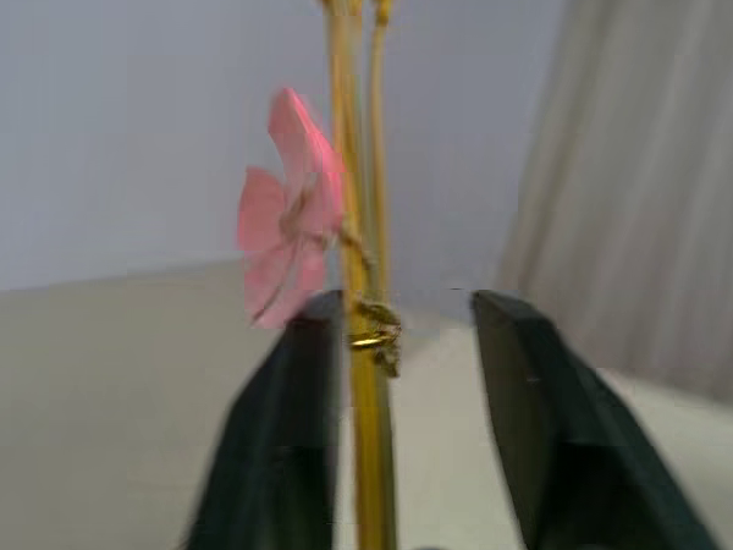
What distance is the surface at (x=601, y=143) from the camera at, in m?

Roughly 1.09 m

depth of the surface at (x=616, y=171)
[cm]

Roughly 108 cm

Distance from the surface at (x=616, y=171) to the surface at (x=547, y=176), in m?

Roughly 0.16 m

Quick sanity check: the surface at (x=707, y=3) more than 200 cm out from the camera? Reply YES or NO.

NO

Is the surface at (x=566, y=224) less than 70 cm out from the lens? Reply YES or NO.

NO

